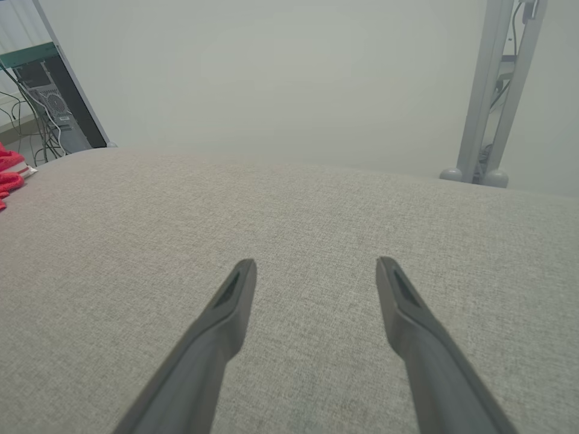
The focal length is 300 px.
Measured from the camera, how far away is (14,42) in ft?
7.38

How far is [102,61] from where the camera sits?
79.5cm

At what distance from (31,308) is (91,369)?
87 millimetres

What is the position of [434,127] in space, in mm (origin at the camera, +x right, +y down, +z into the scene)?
(255, -158, 519)

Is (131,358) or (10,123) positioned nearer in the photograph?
(131,358)

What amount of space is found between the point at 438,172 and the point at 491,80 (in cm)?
16.9

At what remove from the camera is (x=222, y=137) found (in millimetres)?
758

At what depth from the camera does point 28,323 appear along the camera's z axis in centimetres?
19.6

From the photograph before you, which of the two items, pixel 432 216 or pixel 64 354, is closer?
pixel 64 354

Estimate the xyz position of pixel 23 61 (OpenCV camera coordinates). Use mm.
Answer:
(-1106, -645, 1315)

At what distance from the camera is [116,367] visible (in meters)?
0.16

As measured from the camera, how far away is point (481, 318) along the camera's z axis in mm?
144

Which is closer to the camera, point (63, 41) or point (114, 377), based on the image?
point (114, 377)

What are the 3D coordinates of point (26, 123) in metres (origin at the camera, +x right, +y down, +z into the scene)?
(-1.900, -0.675, 2.279)

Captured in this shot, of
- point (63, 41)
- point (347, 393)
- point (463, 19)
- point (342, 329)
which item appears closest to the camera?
point (347, 393)

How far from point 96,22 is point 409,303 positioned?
93.5 centimetres

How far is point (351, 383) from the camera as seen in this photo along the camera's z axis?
128mm

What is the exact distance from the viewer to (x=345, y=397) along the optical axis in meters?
0.12

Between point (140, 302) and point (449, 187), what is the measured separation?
273mm

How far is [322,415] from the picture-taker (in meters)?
0.12

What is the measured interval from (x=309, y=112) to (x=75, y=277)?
50.4cm

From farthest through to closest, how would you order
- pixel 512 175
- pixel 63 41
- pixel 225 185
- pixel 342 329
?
pixel 63 41, pixel 512 175, pixel 225 185, pixel 342 329

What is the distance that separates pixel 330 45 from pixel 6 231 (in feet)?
1.70
